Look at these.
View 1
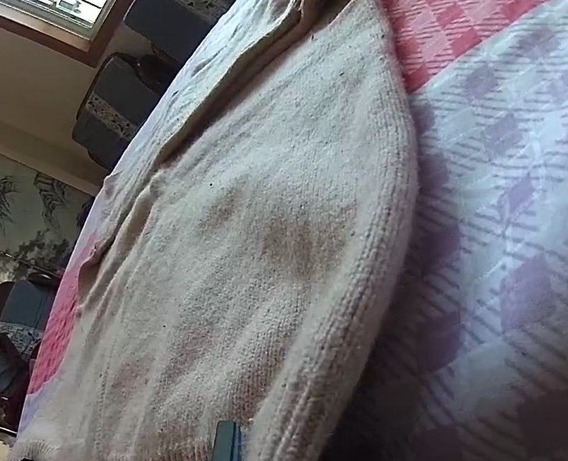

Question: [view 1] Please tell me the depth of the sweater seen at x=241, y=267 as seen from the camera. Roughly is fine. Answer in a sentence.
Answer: Measured from the camera, the sweater seen at x=241, y=267 is 17 cm away.

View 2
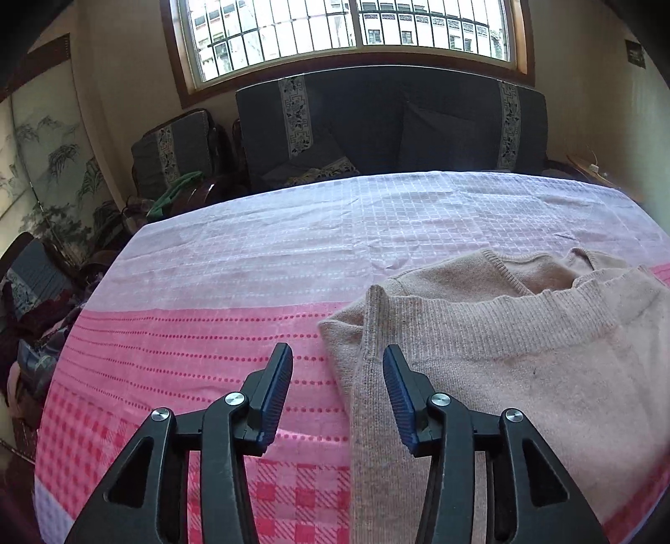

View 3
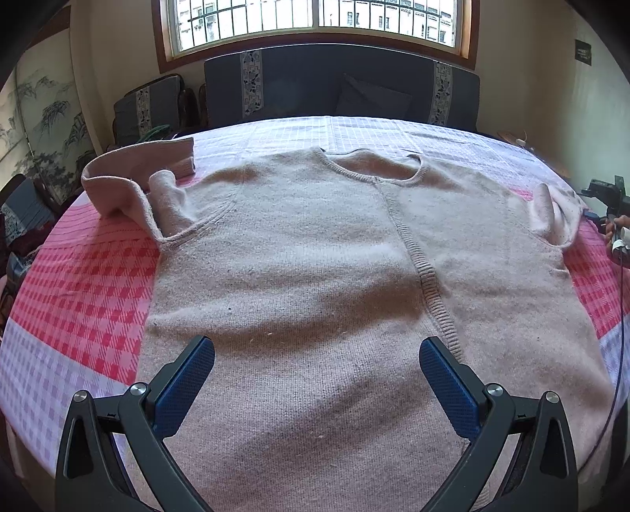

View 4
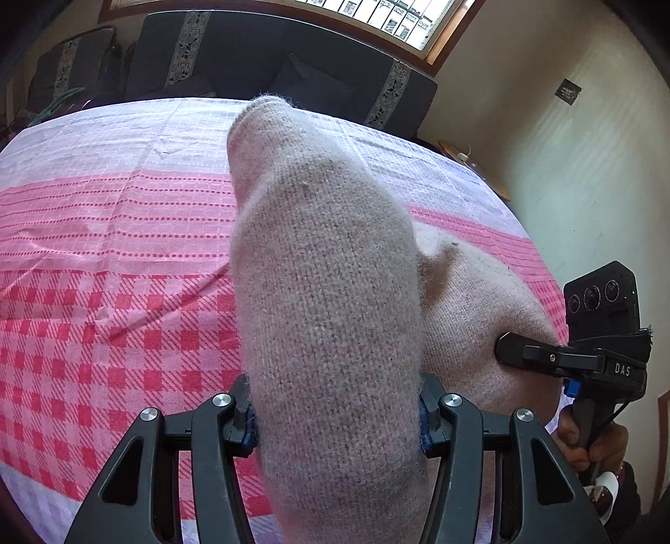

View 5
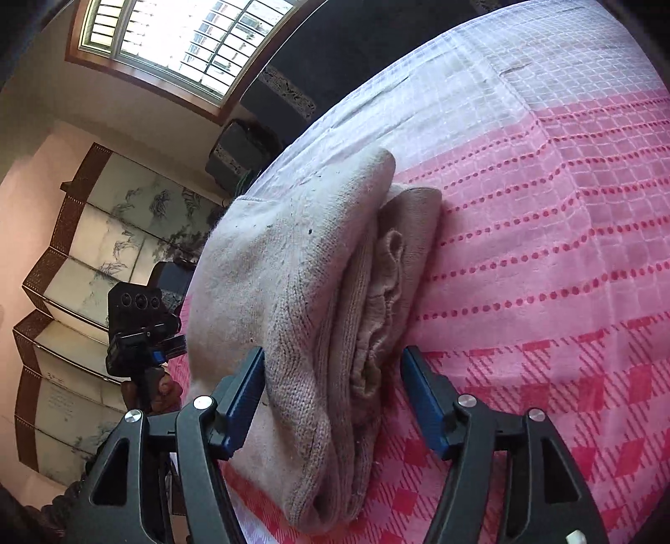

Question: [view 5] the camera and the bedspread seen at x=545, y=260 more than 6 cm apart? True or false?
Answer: True

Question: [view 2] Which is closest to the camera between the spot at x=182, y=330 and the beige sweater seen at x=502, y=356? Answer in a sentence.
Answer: Of the spot at x=182, y=330 and the beige sweater seen at x=502, y=356, the lower depth value goes to the beige sweater seen at x=502, y=356.

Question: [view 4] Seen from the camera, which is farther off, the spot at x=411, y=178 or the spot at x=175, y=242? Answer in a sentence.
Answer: As for the spot at x=411, y=178 and the spot at x=175, y=242, the farther away is the spot at x=411, y=178.

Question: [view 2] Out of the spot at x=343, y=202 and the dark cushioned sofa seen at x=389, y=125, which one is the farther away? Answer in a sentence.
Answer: Comparing how far the spot at x=343, y=202 and the dark cushioned sofa seen at x=389, y=125 are from the camera, the farther is the dark cushioned sofa seen at x=389, y=125.

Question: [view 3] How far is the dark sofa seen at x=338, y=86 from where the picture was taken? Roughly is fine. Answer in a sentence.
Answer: Measured from the camera, the dark sofa seen at x=338, y=86 is 100 cm away.

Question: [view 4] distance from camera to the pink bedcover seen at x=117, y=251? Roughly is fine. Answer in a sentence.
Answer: The estimated depth of the pink bedcover seen at x=117, y=251 from the camera is 25 cm.

